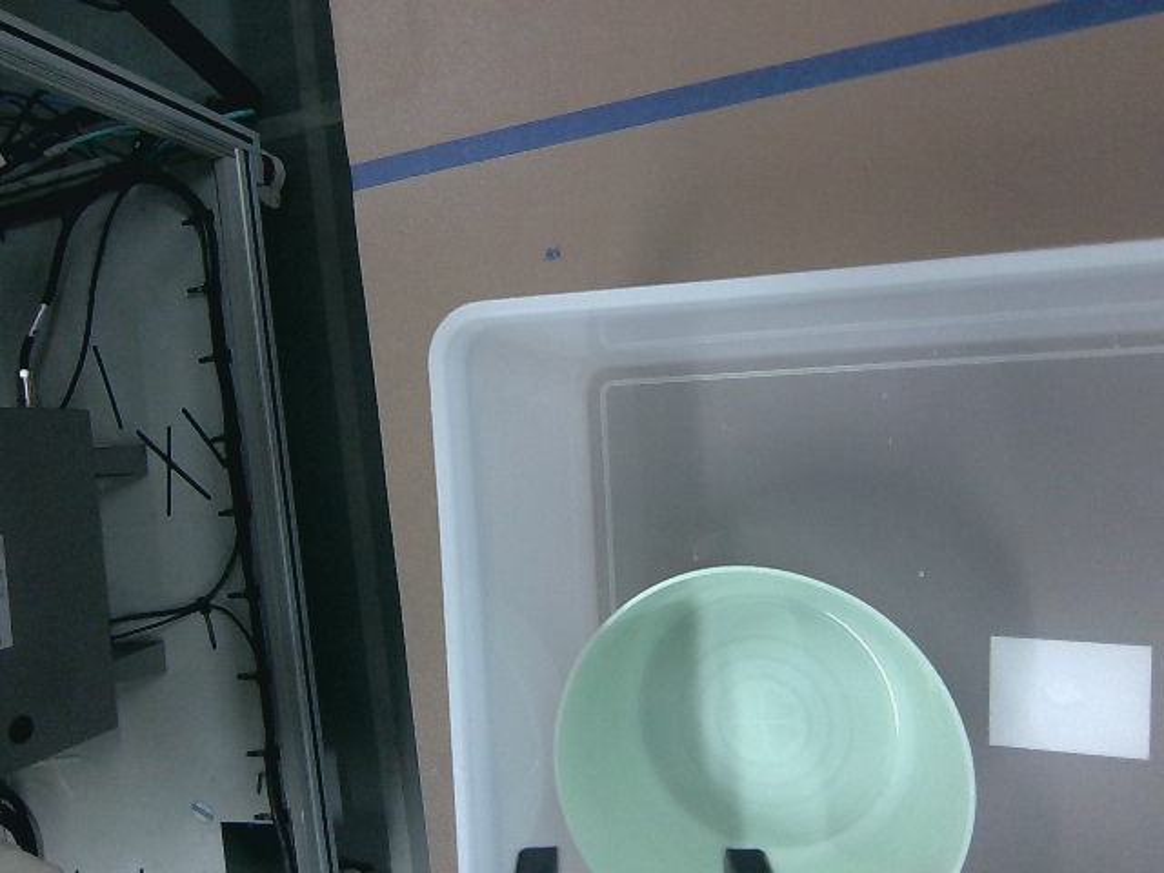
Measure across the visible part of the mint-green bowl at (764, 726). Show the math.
Actual size ≈ 12.5 cm
Edges: (557, 720), (961, 720)
Size in pixels = 961 - 557 = 404 px
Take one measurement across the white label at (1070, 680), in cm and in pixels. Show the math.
Actual size ≈ 3.6 cm
Edges: (1066, 753), (1073, 641)
Size in pixels = √((1073 - 1066)² + (753 - 641)²) = 112 px
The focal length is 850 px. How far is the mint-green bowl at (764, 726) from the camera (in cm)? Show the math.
Depth = focal length · actual size / size in pixels = 850 · 12.5 / 404 = 26.3 cm
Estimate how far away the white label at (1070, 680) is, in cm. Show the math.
Depth = focal length · actual size / size in pixels = 850 · 3.6 / 112 = 27.3 cm
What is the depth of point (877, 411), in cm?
27.6
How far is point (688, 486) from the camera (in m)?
0.296
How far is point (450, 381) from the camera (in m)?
0.215
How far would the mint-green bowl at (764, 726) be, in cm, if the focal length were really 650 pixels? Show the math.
Depth = focal length · actual size / size in pixels = 650 · 12.5 / 404 = 20.1 cm
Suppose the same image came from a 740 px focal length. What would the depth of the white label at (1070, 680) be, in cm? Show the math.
Depth = focal length · actual size / size in pixels = 740 · 3.6 / 112 = 23.8 cm
